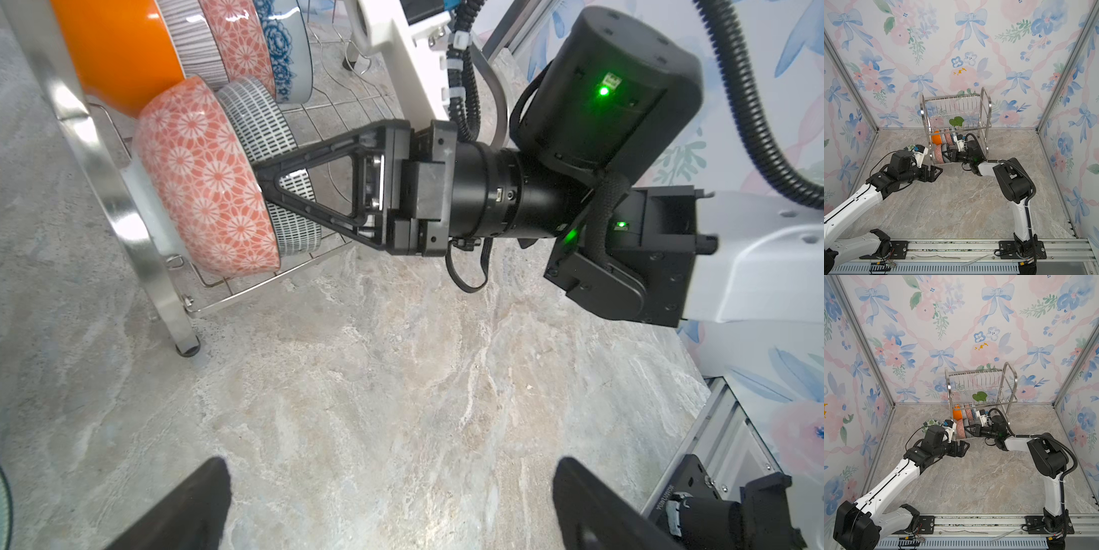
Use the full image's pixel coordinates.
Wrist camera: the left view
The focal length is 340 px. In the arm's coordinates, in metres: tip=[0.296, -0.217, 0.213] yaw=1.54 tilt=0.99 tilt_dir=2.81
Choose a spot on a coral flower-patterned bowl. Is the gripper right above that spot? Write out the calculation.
Coral flower-patterned bowl: pixel (203, 179)
Going straight down, the gripper lands at: (283, 466)
Gap right in the image ≈ -0.076 m
Gap up in the image ≈ 0.120 m
Image right, in the arm's axes = (cos(yaw), sin(yaw)) = (cos(1.54), sin(1.54)) = (0.031, 1.000)
Image up, in the arm's axes = (-sin(yaw), cos(yaw)) = (-1.000, 0.031)
Move = gap right × image right + gap up × image up = -0.076 × (0.031, 1.000) + 0.120 × (-1.000, 0.031) = (-0.122, -0.072) m
Goal = tip + move = (0.296, -0.217) + (-0.122, -0.072) = (0.174, -0.289) m
Distance to move = √((-0.122)² + (-0.072)²) = 0.142 m
Lined up (within 0.02 m)? 0.142 ≥ 0.02, so no
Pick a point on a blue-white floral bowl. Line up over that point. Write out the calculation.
Blue-white floral bowl: pixel (286, 50)
Going straight down, the gripper lands at: (283, 466)
Gap right in the image ≈ -0.051 m
Gap up in the image ≈ 0.260 m
Image right, in the arm's axes = (cos(yaw), sin(yaw)) = (cos(1.54), sin(1.54)) = (0.031, 1.000)
Image up, in the arm's axes = (-sin(yaw), cos(yaw)) = (-1.000, 0.031)
Move = gap right × image right + gap up × image up = -0.051 × (0.031, 1.000) + 0.260 × (-1.000, 0.031) = (-0.262, -0.043) m
Goal = tip + move = (0.296, -0.217) + (-0.262, -0.043) = (0.034, -0.260) m
Distance to move = √((-0.262)² + (-0.043)²) = 0.266 m
Lined up already (within 0.02 m)? 0.266 ≥ 0.02, so no
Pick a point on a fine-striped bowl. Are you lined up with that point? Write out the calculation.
Fine-striped bowl: pixel (188, 29)
Going straight down, the gripper lands at: (283, 466)
Gap right in the image ≈ -0.108 m
Gap up in the image ≈ 0.227 m
Image right, in the arm's axes = (cos(yaw), sin(yaw)) = (cos(1.54), sin(1.54)) = (0.031, 1.000)
Image up, in the arm's axes = (-sin(yaw), cos(yaw)) = (-1.000, 0.031)
Move = gap right × image right + gap up × image up = -0.108 × (0.031, 1.000) + 0.227 × (-1.000, 0.031) = (-0.230, -0.101) m
Goal = tip + move = (0.296, -0.217) + (-0.230, -0.101) = (0.066, -0.318) m
Distance to move = √((-0.230)² + (-0.101)²) = 0.251 m
Lined up (within 0.02 m)? 0.251 ≥ 0.02, so no
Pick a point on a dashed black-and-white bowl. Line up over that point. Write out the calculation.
Dashed black-and-white bowl: pixel (264, 121)
Going straight down, the gripper lands at: (283, 466)
Gap right in the image ≈ -0.054 m
Gap up in the image ≈ 0.159 m
Image right, in the arm's axes = (cos(yaw), sin(yaw)) = (cos(1.54), sin(1.54)) = (0.031, 1.000)
Image up, in the arm's axes = (-sin(yaw), cos(yaw)) = (-1.000, 0.031)
Move = gap right × image right + gap up × image up = -0.054 × (0.031, 1.000) + 0.159 × (-1.000, 0.031) = (-0.161, -0.049) m
Goal = tip + move = (0.296, -0.217) + (-0.161, -0.049) = (0.135, -0.266) m
Distance to move = √((-0.161)² + (-0.049)²) = 0.168 m
Lined up already (within 0.02 m)? 0.168 ≥ 0.02, so no
